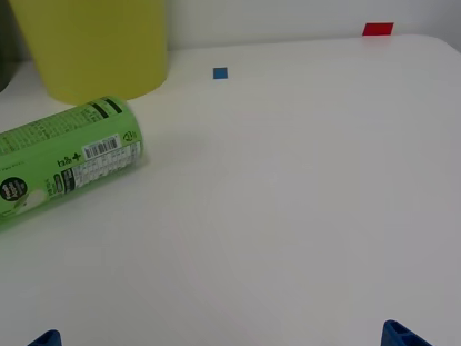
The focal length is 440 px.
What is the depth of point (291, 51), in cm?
62.9
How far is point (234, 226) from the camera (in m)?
0.338
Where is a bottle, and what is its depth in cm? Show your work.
Pixel: (1, 178)
Endpoints: (28, 124), (55, 198)
Apparent size = √((55 − 28)² + (198 − 124)²) = 79 px
Actual size ≈ 6.2 cm
Distance from the camera = focal length × actual size / apparent size = 440 × 6.2 / 79 = 34.5 cm
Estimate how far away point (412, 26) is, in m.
0.657
